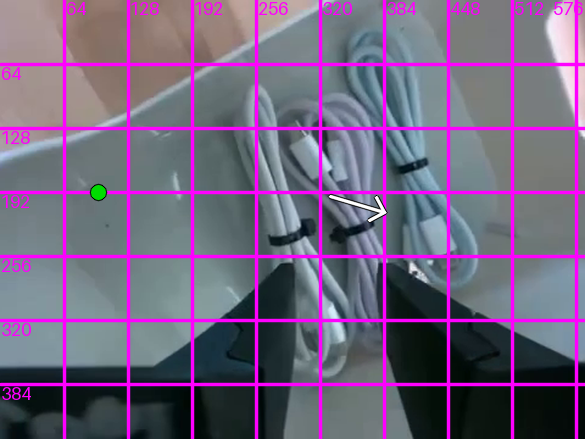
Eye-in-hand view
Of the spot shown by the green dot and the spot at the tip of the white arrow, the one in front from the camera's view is the spot shown by the green dot.
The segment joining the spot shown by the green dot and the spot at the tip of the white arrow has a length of 11.0 centimetres.
